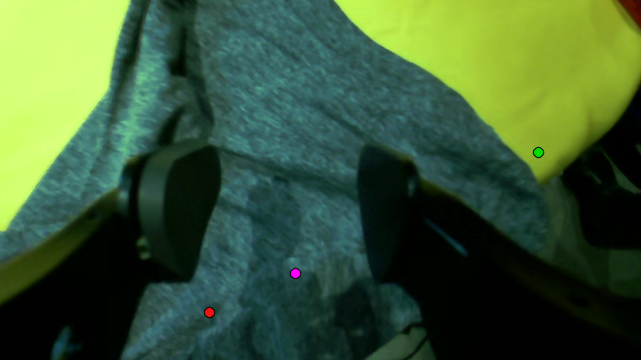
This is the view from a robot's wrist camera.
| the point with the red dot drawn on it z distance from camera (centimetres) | 17 |
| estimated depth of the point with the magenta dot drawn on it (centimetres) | 17 |
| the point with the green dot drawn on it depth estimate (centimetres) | 17 |
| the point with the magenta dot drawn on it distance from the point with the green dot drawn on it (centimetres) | 14 |
